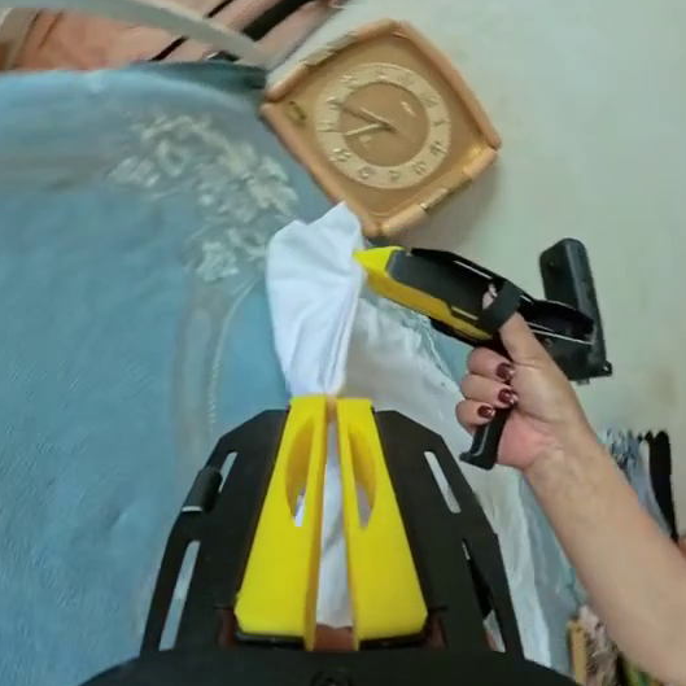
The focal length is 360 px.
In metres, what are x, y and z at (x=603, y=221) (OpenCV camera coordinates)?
(0.654, -0.336, 0.780)

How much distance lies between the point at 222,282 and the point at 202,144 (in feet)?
0.80

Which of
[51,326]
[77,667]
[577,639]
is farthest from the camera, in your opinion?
[577,639]

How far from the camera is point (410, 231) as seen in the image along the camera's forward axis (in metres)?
0.90

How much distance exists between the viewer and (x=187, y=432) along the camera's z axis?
20.7cm

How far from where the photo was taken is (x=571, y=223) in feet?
2.65

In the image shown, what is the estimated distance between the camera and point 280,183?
55.5 cm

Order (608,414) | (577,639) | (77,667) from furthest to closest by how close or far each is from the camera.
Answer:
(608,414), (577,639), (77,667)

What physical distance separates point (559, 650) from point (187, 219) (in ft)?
3.24

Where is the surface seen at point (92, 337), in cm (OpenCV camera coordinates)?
(-14.9, -0.9, 18.9)

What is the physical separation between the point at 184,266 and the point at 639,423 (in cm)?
142.4

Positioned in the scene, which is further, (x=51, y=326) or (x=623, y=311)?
(x=623, y=311)

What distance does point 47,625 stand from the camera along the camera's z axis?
89 millimetres

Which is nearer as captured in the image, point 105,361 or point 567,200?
point 105,361

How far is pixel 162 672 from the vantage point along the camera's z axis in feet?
0.12

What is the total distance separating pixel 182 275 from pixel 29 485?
0.20 metres

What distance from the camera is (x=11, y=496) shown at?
0.11m

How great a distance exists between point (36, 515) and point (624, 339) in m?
1.26

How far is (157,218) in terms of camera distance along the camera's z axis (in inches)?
11.44

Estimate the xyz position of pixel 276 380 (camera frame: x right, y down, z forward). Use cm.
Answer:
(-5.5, 3.0, 29.8)

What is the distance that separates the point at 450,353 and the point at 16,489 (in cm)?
77.4

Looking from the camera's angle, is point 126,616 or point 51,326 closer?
point 126,616

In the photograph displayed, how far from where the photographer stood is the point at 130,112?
33.5 cm
